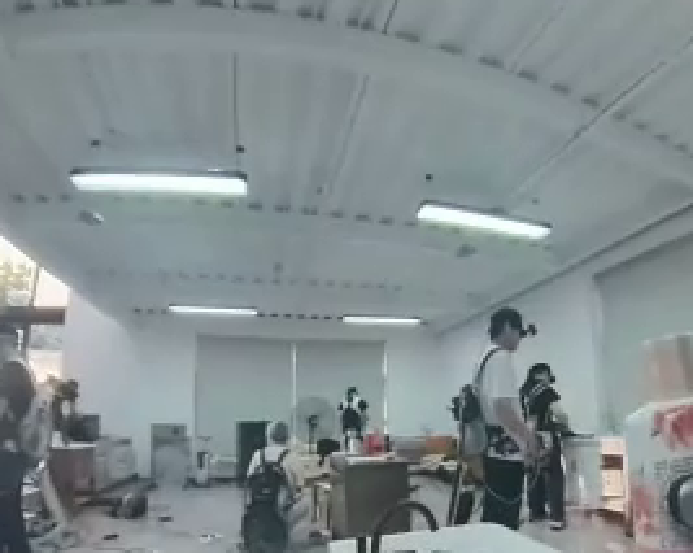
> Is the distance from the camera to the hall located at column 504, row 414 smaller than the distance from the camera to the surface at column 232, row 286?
Yes
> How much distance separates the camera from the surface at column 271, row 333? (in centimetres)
547.5
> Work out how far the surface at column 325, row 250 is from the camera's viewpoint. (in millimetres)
4536
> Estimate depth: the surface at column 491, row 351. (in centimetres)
198.2
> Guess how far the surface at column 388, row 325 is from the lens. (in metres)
5.307
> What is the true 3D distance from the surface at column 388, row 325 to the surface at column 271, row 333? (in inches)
64.0
